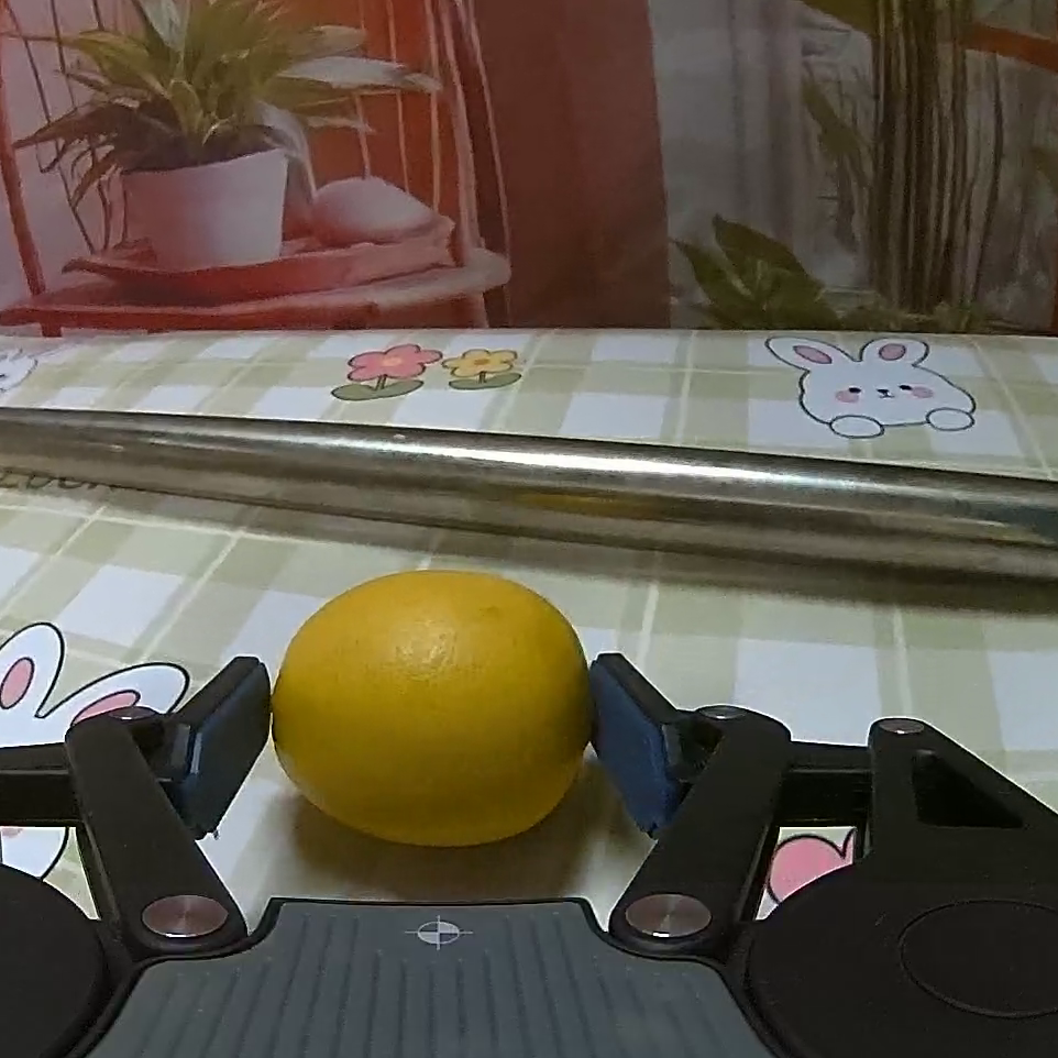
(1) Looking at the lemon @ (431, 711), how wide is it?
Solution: 5.4 cm
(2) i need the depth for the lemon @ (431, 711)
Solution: 12.3 cm
